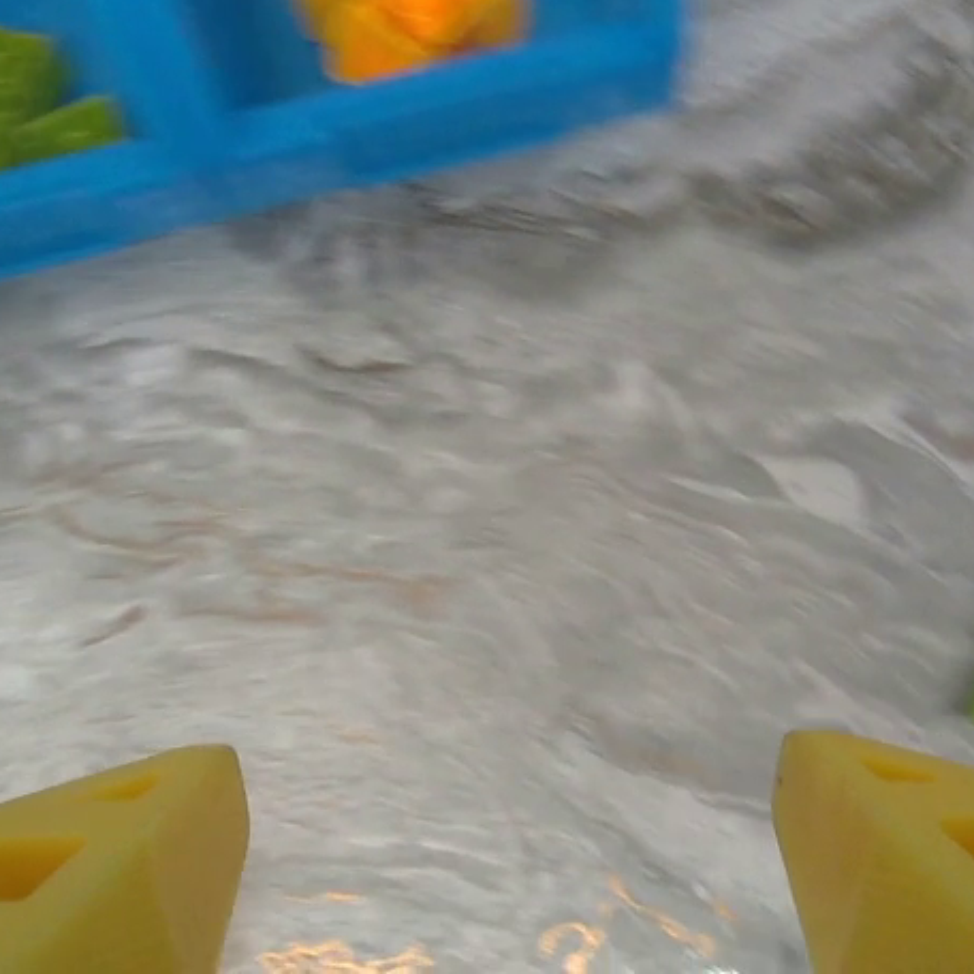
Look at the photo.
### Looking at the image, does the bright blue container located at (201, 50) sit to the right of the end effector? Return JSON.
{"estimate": false}

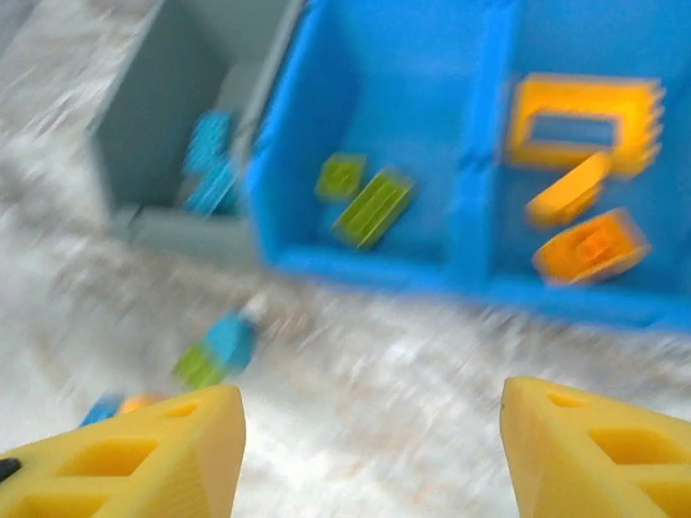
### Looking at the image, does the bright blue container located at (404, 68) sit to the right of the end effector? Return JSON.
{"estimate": true}

